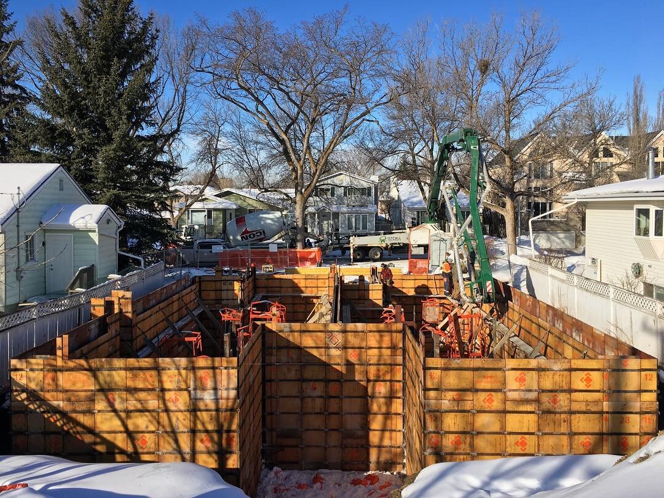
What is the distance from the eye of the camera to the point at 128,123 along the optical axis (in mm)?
24938

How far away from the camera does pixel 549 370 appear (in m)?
8.17

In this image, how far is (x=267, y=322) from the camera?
33.8 feet

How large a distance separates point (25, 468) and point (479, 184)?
44.2 ft

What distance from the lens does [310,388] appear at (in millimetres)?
10289

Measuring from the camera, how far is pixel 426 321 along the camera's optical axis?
1503 cm

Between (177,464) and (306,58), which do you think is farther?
(306,58)

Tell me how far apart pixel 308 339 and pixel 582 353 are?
500 cm

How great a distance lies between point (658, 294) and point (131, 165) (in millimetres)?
22560

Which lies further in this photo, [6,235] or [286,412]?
[6,235]

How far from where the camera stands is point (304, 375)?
10.3 m

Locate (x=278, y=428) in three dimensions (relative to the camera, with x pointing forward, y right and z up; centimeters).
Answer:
(1030, -102, -341)

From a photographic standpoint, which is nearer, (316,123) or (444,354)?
(444,354)

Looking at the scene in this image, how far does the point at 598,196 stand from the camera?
18312 millimetres

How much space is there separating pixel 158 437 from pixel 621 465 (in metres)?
6.28

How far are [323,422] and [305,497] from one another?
1503 mm

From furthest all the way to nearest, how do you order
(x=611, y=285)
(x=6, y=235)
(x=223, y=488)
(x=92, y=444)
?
(x=6, y=235)
(x=611, y=285)
(x=92, y=444)
(x=223, y=488)

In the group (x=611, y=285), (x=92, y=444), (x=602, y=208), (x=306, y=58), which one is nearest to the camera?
(x=92, y=444)

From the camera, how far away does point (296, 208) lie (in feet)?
110

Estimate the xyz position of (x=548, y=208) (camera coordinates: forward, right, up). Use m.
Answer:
(47.19, 18.85, 3.48)

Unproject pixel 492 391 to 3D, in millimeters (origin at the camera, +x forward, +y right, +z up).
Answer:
(8320, 2466, -2178)

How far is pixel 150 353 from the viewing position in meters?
11.7

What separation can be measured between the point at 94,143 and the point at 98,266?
320 inches
